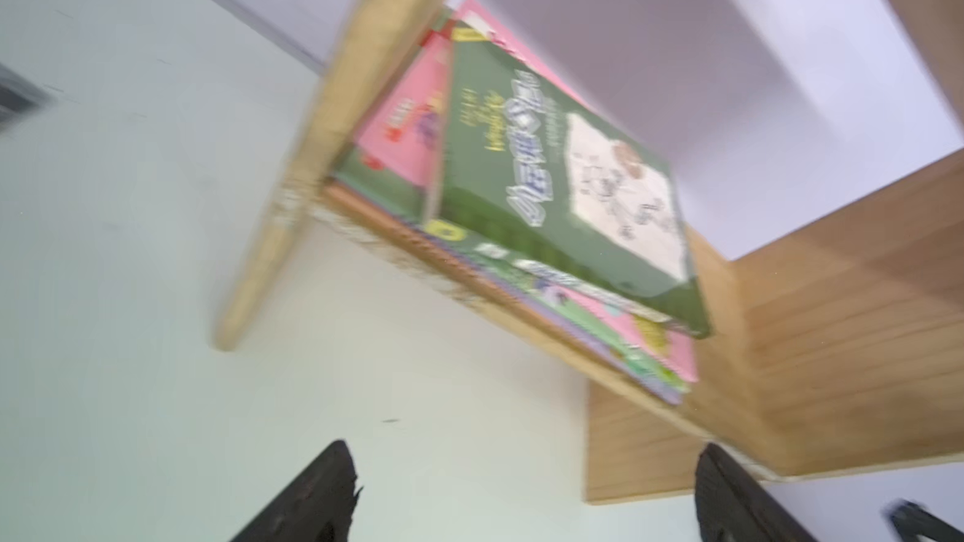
Give me the fingertip distance to the green book @ (552, 196). A rough figure will do.
6 inches.

How much farther forward along the approach axis is the pink book @ (397, 134) than the fingertips? A rough figure will do.
5 inches.

Compared with the jaws, is the pink book @ (397, 134) on the left or the right?
Left.

